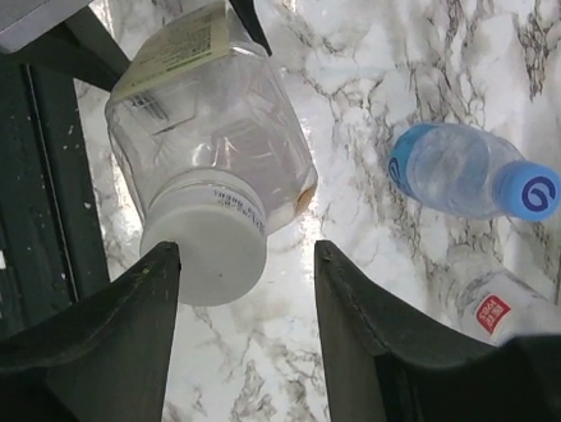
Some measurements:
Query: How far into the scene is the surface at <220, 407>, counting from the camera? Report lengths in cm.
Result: 49.1 cm
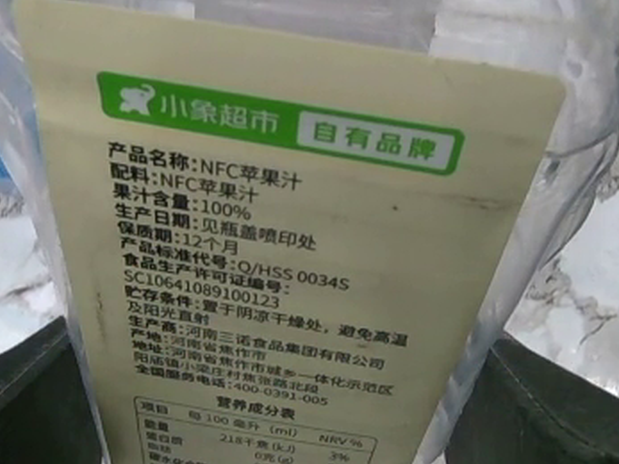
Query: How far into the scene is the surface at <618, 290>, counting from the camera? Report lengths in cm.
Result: 27.7 cm
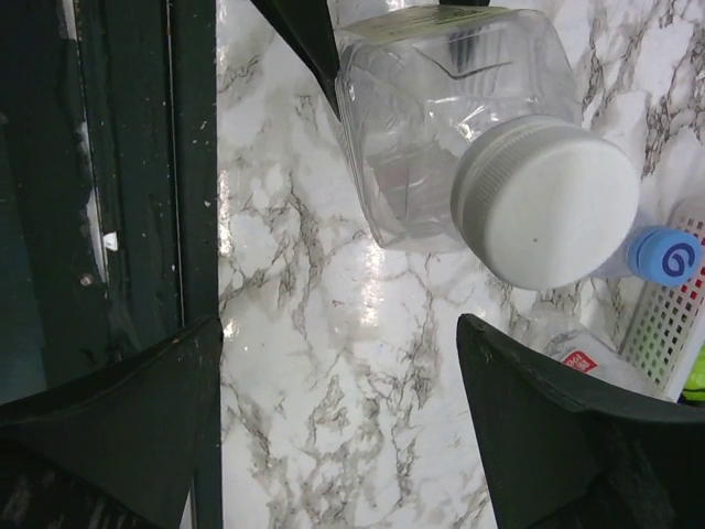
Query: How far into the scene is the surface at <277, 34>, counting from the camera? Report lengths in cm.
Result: 32.7 cm
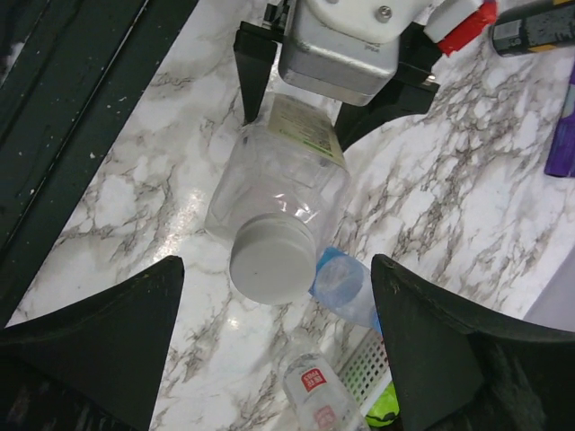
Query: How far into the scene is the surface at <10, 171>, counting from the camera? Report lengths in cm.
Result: 33.2 cm
